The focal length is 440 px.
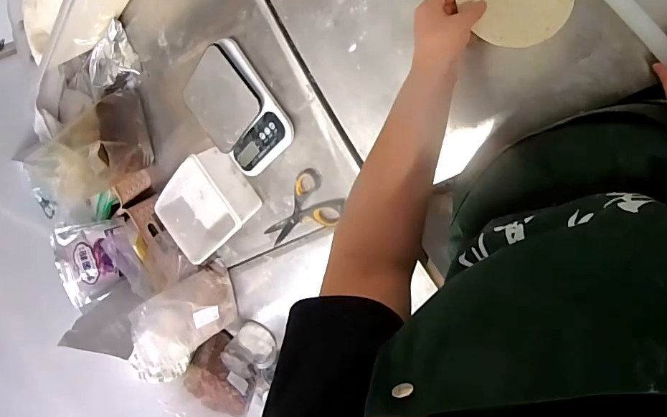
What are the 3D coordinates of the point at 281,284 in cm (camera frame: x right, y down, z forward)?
(-10.7, 15.0, 86.9)

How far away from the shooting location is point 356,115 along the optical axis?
0.608 meters

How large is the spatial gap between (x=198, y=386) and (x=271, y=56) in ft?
2.505

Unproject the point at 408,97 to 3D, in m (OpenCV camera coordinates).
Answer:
(0.070, -0.106, 0.406)

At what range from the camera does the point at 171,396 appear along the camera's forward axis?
2.961 ft

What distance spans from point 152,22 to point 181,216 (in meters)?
0.381

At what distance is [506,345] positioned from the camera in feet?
0.689

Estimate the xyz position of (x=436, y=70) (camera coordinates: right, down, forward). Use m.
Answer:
(0.097, -0.134, 0.404)

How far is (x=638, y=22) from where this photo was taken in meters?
0.342

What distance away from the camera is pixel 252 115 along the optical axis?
25.96 inches

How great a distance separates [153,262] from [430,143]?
27.28 inches

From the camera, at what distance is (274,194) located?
29.97 inches

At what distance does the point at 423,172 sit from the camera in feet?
1.349

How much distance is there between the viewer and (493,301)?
0.241 m

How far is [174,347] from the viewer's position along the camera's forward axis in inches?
36.36
